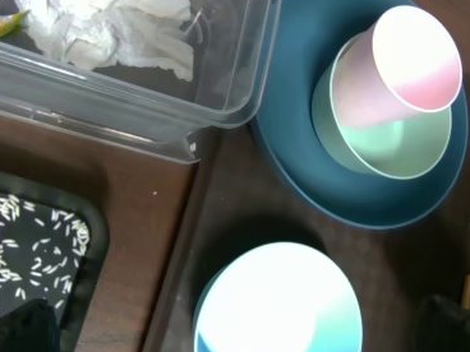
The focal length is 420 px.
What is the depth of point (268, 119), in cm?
32.7
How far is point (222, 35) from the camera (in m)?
0.307
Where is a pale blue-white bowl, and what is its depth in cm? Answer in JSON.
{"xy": [279, 327], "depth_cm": 30.8}
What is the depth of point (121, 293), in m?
0.277
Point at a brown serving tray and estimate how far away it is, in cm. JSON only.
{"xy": [406, 263], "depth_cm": 36.7}
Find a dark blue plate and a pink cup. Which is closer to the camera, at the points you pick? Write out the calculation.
Dark blue plate: pixel (333, 5), depth ≈ 34.2 cm
Pink cup: pixel (399, 75), depth ≈ 30.9 cm
Compare the depths: 30.9 < 34.2
Closer to the camera: pink cup
